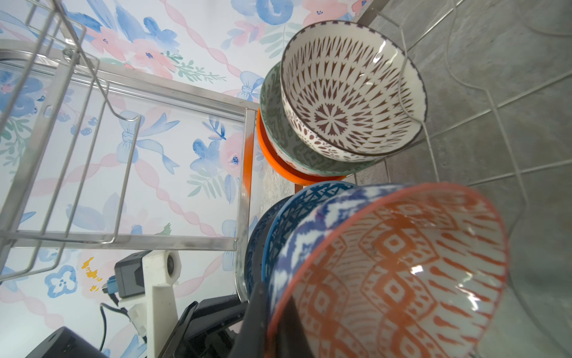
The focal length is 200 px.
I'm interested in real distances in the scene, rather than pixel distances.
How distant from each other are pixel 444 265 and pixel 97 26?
0.62 m

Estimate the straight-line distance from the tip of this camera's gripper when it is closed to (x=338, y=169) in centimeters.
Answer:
10.0

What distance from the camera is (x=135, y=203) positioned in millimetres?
540

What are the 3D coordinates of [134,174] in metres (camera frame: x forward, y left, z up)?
(0.550, 0.373, 0.014)

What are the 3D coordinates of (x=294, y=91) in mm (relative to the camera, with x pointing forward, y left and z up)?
(167, -20, 68)

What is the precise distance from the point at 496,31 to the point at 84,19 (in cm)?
61.2

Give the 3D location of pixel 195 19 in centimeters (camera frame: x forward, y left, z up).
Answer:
(36.9, 13.7, 27.5)

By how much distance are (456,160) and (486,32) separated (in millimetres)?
96

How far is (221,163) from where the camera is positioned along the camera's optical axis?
0.65m

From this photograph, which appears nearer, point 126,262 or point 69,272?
point 126,262

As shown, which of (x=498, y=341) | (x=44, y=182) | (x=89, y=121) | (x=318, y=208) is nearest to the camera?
(x=318, y=208)

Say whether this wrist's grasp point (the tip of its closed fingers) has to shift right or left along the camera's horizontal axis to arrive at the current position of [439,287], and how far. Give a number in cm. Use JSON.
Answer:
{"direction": "right", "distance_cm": 9.5}

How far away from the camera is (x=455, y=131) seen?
16.9 centimetres

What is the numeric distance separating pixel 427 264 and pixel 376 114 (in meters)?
0.12

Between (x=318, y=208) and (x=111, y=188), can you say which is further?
(x=111, y=188)

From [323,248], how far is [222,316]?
0.17 metres

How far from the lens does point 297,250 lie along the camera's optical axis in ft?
0.22

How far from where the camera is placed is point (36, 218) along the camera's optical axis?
0.46m

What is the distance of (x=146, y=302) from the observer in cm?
17.7

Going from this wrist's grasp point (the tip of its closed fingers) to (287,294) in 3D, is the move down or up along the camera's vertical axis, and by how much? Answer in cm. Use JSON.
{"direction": "up", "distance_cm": 1.7}

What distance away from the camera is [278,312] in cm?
6.4

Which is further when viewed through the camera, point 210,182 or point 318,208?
point 210,182

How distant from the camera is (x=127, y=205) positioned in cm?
53.2

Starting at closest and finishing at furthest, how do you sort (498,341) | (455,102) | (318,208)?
(318,208) → (498,341) → (455,102)

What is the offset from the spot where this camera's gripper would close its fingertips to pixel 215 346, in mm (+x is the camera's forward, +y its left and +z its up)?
(88, 49, -92)

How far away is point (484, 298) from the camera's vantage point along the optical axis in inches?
4.01

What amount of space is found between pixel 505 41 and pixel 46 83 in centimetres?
83.4
